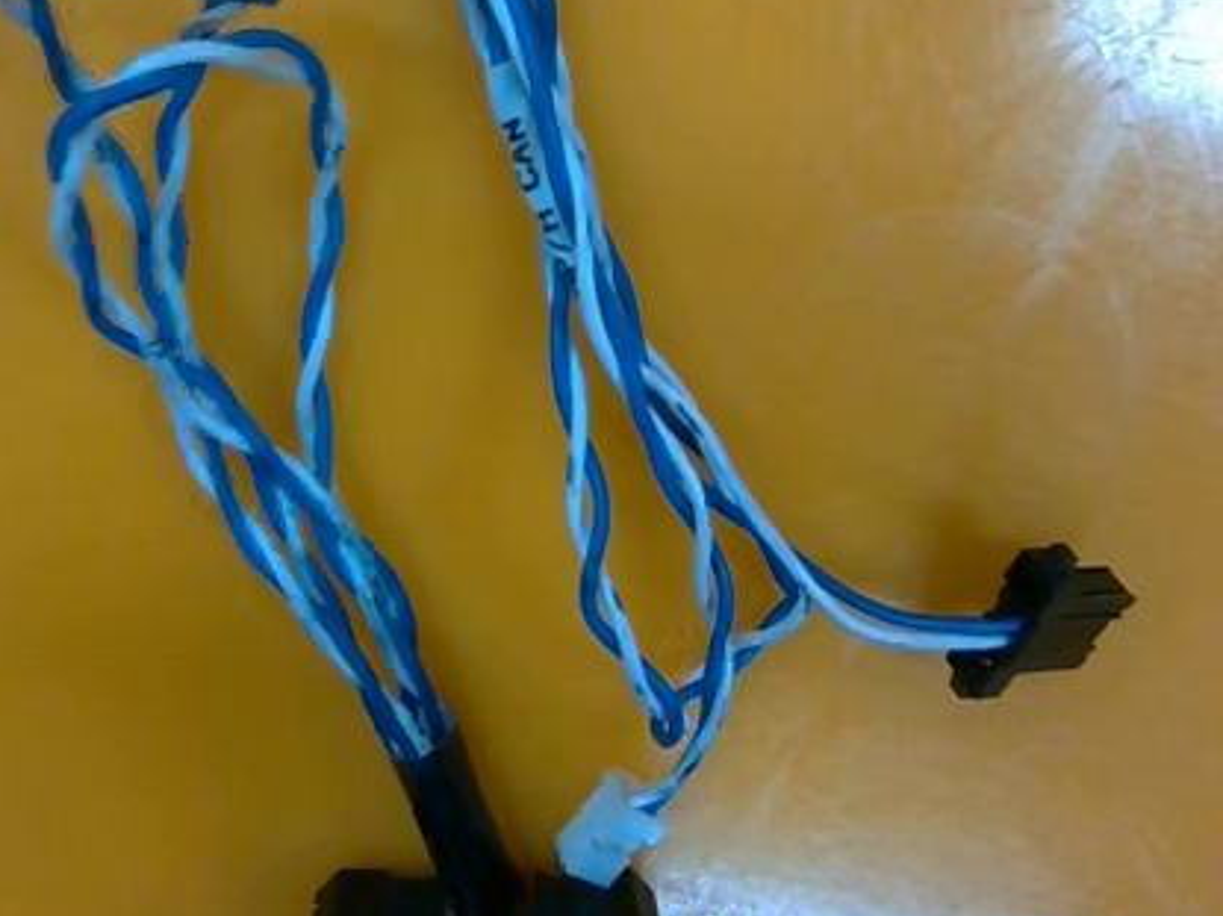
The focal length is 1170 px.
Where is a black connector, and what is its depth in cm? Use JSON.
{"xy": [1050, 611], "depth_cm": 8.6}
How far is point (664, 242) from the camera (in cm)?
8.3
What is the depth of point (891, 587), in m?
0.092
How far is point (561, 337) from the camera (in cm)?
8.5
